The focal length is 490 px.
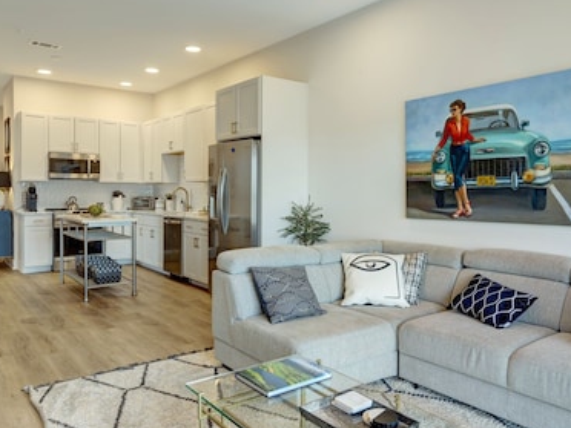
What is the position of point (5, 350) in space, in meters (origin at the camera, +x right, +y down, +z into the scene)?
(-2.07, 1.00, 3.69)

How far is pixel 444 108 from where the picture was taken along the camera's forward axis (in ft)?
11.8

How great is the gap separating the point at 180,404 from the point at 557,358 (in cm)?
196

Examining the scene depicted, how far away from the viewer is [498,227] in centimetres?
337

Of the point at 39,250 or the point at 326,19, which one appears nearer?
the point at 326,19

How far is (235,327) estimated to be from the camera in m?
3.14

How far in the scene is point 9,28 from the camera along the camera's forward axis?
4.69 meters

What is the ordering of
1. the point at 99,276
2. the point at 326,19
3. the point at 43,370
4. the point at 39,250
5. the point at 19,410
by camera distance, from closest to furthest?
the point at 19,410
the point at 43,370
the point at 326,19
the point at 99,276
the point at 39,250

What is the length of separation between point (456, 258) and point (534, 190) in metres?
0.67

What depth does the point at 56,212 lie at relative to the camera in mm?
6860

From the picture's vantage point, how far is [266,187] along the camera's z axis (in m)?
4.63

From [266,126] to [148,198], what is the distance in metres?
3.87

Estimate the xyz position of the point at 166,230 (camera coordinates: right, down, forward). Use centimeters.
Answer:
(-157, 21, 650)

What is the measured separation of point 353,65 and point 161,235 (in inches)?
145

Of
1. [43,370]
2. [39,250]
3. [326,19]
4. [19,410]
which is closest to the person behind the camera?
[19,410]

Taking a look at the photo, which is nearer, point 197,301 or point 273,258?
point 273,258

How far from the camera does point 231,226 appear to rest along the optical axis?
4.98m

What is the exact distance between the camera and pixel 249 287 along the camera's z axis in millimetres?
3235

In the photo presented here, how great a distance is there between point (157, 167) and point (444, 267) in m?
5.17

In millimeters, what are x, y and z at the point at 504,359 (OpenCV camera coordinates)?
(1096, 726, 2509)

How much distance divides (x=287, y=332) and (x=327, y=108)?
97.6 inches

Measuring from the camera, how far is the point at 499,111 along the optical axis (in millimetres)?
3281

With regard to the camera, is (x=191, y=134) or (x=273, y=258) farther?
(x=191, y=134)
